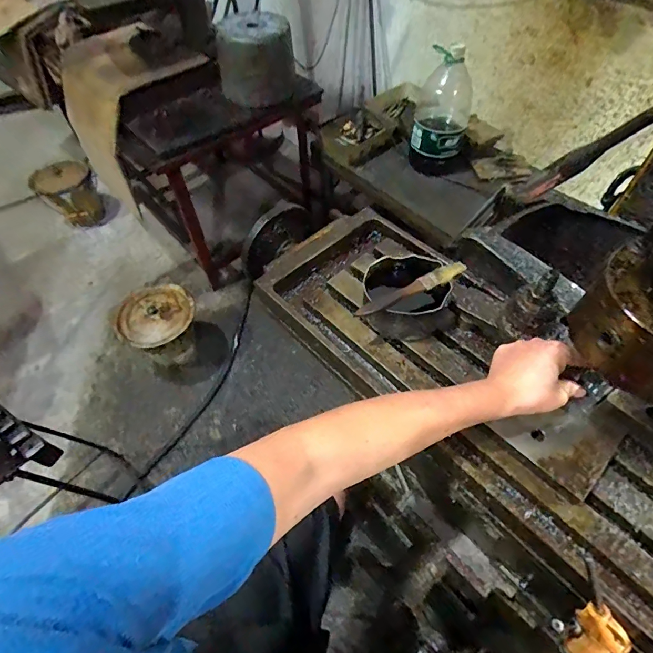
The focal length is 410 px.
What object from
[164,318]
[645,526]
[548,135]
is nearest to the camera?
[645,526]

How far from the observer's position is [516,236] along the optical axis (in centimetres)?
77.4

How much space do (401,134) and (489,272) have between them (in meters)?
1.068

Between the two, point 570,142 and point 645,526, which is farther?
point 570,142

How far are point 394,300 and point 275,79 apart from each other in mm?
1154

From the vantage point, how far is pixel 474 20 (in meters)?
1.481

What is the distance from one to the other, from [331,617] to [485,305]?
0.977m

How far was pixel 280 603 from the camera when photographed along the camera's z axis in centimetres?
53.5

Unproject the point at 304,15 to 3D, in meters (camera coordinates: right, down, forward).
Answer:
(-0.095, -1.360, 1.778)

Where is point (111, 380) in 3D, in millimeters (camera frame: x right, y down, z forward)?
(-832, 210, 1571)

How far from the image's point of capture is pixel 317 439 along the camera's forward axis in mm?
321

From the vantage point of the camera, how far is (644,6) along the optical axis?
1.179m

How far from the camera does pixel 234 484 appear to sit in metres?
0.268

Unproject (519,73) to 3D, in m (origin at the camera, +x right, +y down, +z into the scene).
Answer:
(0.685, -0.897, 1.441)

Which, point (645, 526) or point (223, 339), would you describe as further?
point (223, 339)

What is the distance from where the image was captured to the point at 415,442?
14.28 inches

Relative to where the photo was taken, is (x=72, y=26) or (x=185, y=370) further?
(x=72, y=26)

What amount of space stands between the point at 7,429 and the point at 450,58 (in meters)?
1.395

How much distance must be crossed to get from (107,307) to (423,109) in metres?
1.546

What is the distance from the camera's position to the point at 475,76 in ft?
4.938

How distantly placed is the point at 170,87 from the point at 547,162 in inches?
54.66

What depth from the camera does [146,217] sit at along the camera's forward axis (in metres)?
2.062

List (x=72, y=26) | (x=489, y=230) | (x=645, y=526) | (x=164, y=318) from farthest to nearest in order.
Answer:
(x=72, y=26), (x=164, y=318), (x=489, y=230), (x=645, y=526)
